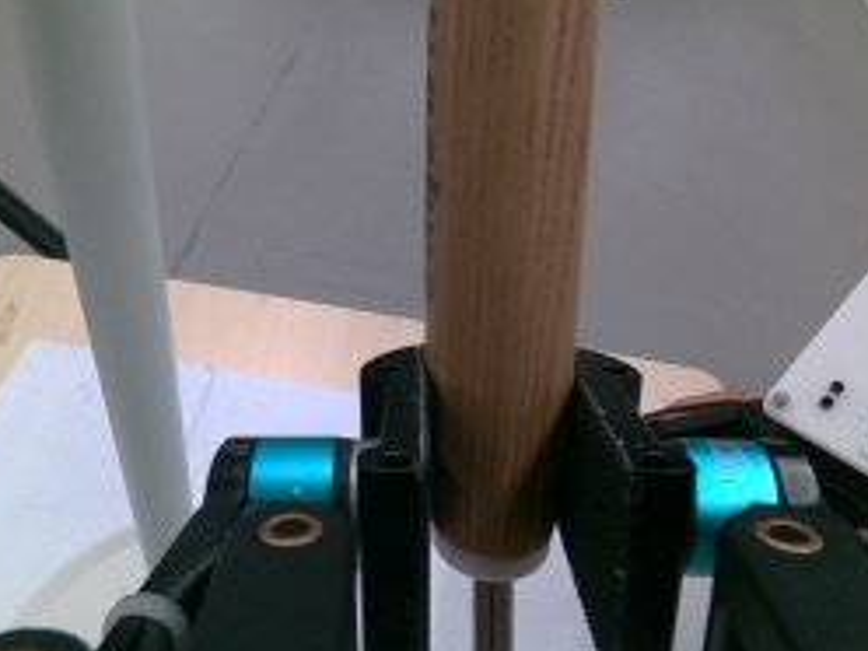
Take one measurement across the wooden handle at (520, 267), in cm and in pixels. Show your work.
True span ≈ 1.8 cm
Edge pixels: (433, 265), (580, 270)
Apparent span = √((580 − 433)² + (270 − 265)²) = 147 px
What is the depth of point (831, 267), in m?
1.780
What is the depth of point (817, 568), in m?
0.064
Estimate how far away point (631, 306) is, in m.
1.580
